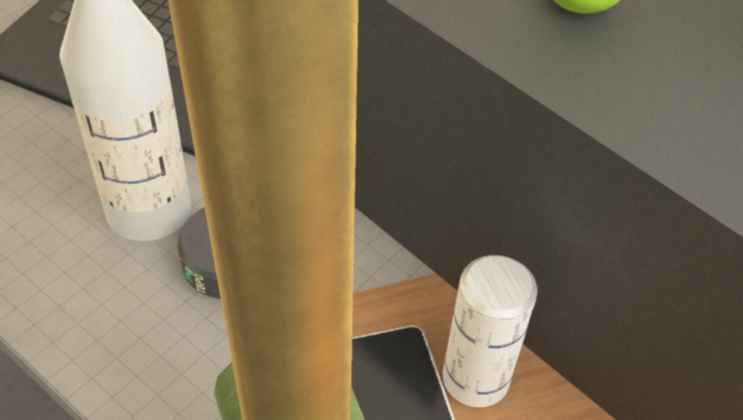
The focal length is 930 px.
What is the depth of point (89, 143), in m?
0.739
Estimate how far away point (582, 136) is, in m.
0.580
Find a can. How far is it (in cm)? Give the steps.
Position in the image: (488, 329)
Opposite edges: (452, 324), (523, 338)
Span in pixels = sqrt((523 - 452)^2 + (338 - 324)^2) = 72 px
Actual span ≈ 5.1 cm
Depth = focal length * actual span / span in pixels = 930 * 5.1 / 72 = 65.9 cm
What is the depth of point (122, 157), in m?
0.737
